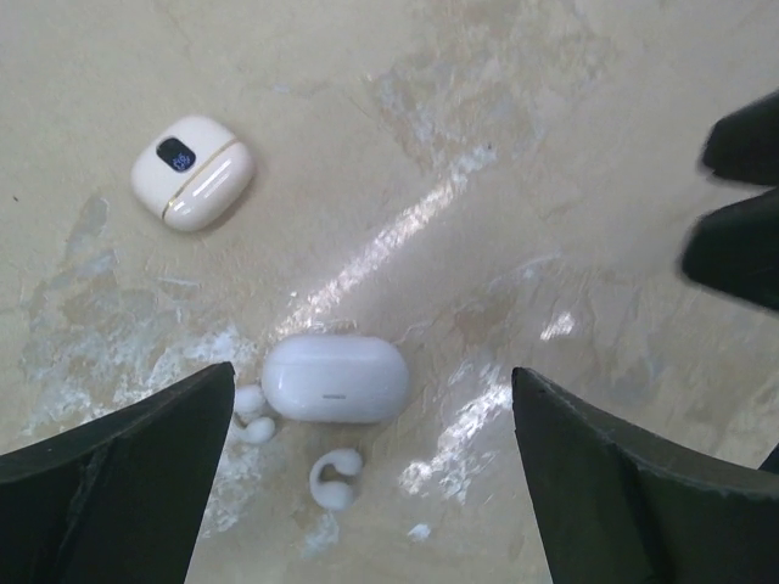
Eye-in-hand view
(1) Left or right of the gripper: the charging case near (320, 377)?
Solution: Left
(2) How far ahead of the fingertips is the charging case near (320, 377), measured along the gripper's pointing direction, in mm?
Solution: 33 mm
